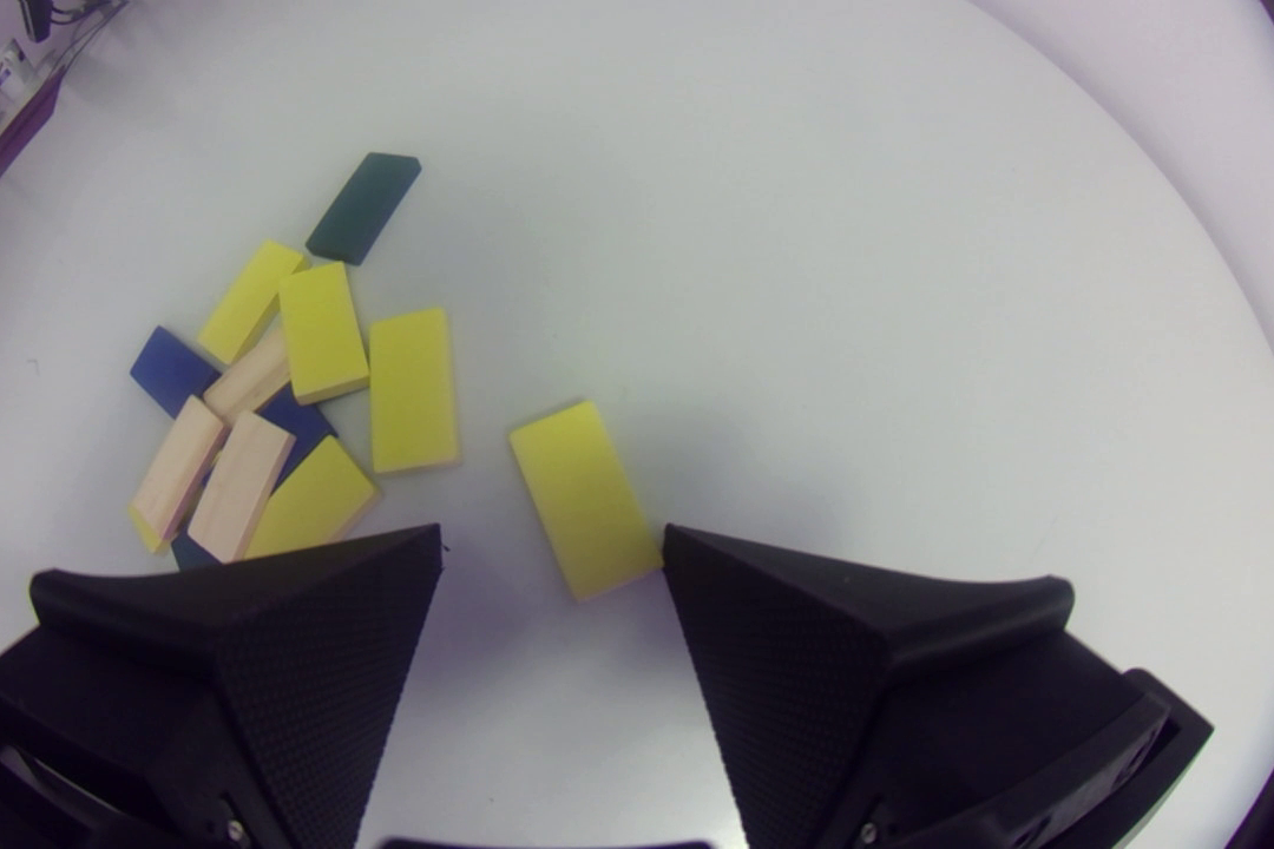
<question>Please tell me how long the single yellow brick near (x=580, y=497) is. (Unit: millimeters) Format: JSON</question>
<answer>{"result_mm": 41}</answer>
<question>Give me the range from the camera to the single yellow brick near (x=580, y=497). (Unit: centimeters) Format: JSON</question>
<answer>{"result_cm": 12}</answer>
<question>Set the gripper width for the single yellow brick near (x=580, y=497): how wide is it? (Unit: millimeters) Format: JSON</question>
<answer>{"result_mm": 21}</answer>
